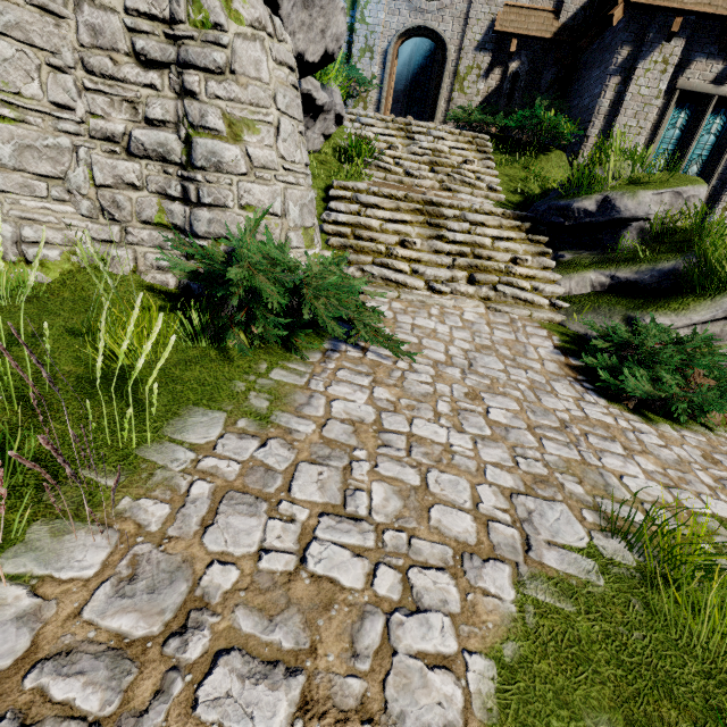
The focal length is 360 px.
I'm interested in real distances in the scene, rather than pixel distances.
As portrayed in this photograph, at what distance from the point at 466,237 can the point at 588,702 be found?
23.7 feet

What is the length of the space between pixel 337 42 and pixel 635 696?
320 inches

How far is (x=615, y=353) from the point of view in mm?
5531

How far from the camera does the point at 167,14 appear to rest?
402 centimetres

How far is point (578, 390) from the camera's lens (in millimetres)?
5004

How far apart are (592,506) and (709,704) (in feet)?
4.15

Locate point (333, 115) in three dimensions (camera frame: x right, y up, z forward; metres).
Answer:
(-0.73, 6.01, 8.80)

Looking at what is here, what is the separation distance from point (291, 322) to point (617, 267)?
655 cm

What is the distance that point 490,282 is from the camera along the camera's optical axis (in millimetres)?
6988

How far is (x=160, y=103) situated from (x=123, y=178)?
0.98m

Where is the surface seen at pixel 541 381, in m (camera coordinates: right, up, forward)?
(2.44, -0.24, 4.98)

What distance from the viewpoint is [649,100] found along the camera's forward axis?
405 inches

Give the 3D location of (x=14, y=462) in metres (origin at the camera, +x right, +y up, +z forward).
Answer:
(-2.05, -0.58, 2.13)

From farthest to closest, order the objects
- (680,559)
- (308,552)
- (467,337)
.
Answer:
1. (467,337)
2. (680,559)
3. (308,552)

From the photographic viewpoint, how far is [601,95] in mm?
10539

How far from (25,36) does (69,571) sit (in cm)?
540

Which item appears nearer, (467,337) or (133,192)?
(133,192)

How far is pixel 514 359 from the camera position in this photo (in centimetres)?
541

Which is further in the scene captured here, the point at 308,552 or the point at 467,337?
the point at 467,337

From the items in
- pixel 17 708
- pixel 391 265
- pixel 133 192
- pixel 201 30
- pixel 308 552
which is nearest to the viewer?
pixel 17 708

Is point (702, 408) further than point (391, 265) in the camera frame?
No

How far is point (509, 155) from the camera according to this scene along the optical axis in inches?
441

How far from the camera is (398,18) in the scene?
1259 centimetres
